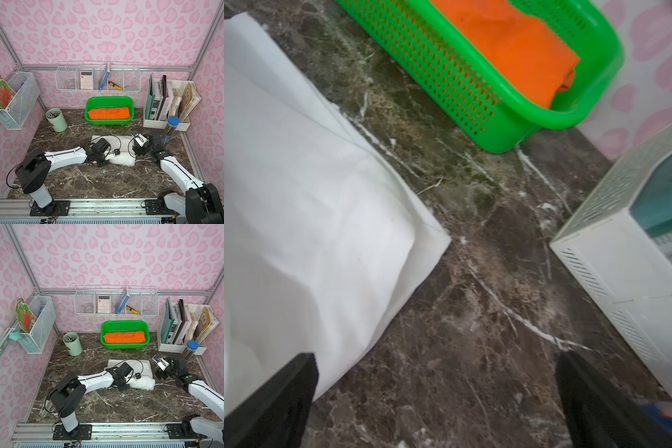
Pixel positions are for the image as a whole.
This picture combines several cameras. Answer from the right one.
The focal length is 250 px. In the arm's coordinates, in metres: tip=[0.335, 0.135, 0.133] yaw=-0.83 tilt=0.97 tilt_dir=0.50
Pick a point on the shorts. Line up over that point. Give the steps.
Shorts: at (233, 194)
Going straight down, the gripper lands at: (383, 362)
Offset right in the image ≈ -0.132 m
Offset up in the image ≈ 0.109 m
Image right, in the arm's axes = (cos(yaw), sin(yaw)) = (cos(-0.83), sin(-0.83)) = (0.675, -0.738)
Image up, in the arm's axes = (-sin(yaw), cos(yaw)) = (0.738, 0.675)
Move = offset right · image right + offset up · image up = -0.132 · (0.675, -0.738) + 0.109 · (0.738, 0.675) = (-0.009, 0.171) m
Target = tip + move = (0.335, 0.135) + (-0.009, 0.171) = (0.326, 0.306) m
Length of the move = √((-0.009)² + 0.171²) = 0.171 m
Lined up already (within 0.02 m)? 0.171 ≥ 0.02, so no
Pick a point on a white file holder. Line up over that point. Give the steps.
White file holder: at (622, 272)
Going straight down, the gripper lands at: (383, 362)
Offset right in the image ≈ 0.214 m
Offset up in the image ≈ 0.075 m
Image right, in the arm's axes = (cos(yaw), sin(yaw)) = (cos(-0.83), sin(-0.83)) = (0.675, -0.738)
Image up, in the arm's axes = (-sin(yaw), cos(yaw)) = (0.738, 0.675)
Move = offset right · image right + offset up · image up = 0.214 · (0.675, -0.738) + 0.075 · (0.738, 0.675) = (0.200, -0.107) m
Target = tip + move = (0.335, 0.135) + (0.200, -0.107) = (0.535, 0.028) m
Length of the move = √(0.200² + (-0.107)²) = 0.227 m
Lined up already (within 0.02 m)? 0.227 ≥ 0.02, so no
